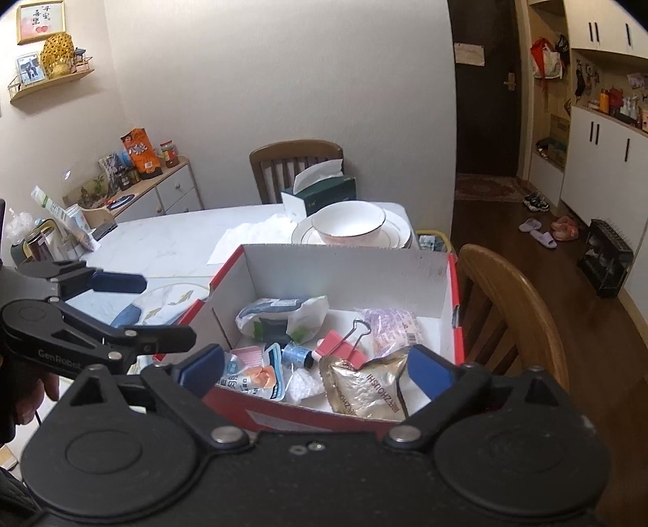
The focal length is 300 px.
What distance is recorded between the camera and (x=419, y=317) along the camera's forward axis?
396 millimetres

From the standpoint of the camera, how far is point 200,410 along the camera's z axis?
0.064 meters

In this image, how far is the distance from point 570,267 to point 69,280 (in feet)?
7.343

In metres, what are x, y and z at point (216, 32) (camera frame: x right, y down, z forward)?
(-0.450, -1.088, 0.956)

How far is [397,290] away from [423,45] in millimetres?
1130

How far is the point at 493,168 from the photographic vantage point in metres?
2.508

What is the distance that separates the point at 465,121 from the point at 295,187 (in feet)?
8.354

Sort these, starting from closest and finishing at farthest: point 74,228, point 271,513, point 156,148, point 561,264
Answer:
point 271,513 → point 74,228 → point 156,148 → point 561,264

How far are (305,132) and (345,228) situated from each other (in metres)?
0.933

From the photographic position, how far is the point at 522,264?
155.5cm

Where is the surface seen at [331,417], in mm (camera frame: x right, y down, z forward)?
(10, 100, 199)

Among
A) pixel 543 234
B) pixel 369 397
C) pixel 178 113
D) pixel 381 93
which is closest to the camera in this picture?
pixel 369 397

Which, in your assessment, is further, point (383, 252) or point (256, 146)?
point (256, 146)

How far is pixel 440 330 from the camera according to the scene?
37.2 cm

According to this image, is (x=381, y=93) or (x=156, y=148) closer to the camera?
(x=381, y=93)

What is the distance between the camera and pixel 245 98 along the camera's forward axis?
116.2cm

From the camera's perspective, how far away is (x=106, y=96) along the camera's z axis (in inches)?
42.10

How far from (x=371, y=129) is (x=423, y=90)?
29.6 cm

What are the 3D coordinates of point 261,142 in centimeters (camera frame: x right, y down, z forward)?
(-25.7, -62.1, 128.8)

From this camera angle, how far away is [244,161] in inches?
53.49

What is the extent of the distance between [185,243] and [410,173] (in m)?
1.027

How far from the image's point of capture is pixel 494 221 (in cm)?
197.1

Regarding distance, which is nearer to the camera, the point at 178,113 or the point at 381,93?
the point at 381,93
